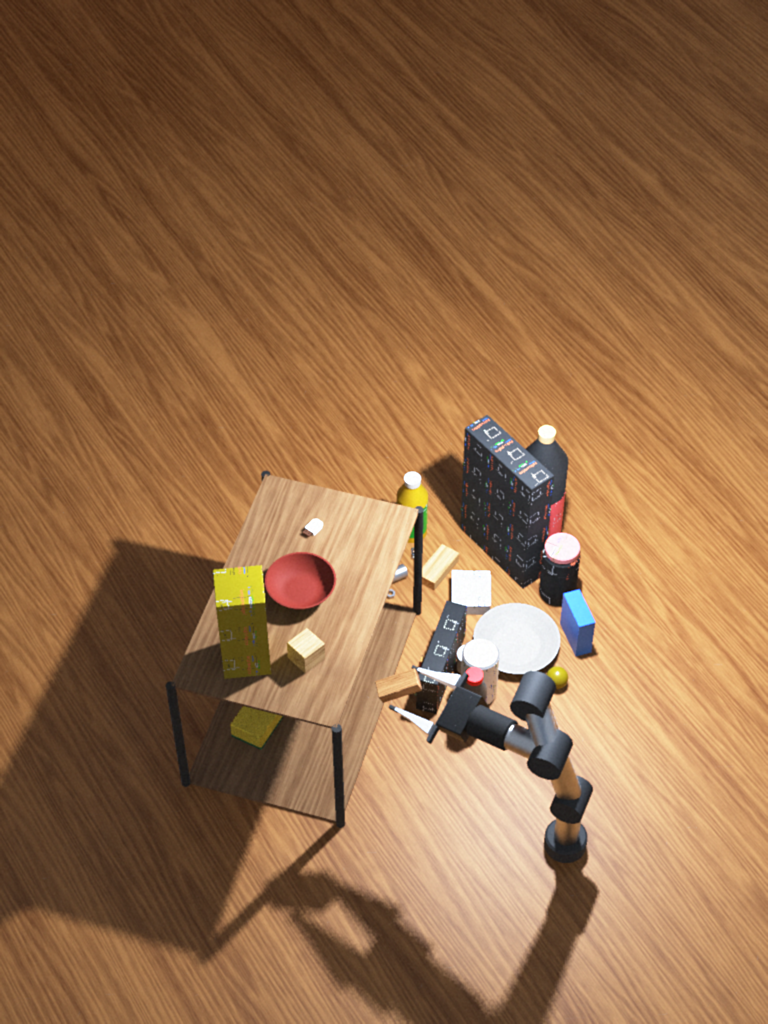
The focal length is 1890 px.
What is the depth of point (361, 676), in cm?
341.4
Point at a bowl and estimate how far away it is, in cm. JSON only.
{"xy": [300, 580], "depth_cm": 317.8}
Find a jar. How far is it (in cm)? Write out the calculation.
Pixel: (559, 568)
Opposite edges: (541, 567), (578, 571)
Span in pixels = √((578 - 541)² + (571 - 567)²) = 37 px
True span ≈ 6.9 cm
Distance from the camera = focal length · true span / span in pixels = 1890 · 6.9 / 37 = 352.5 cm
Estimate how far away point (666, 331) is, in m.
3.973
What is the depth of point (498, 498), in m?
3.442
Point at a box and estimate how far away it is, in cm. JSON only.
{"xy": [505, 500], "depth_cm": 342.3}
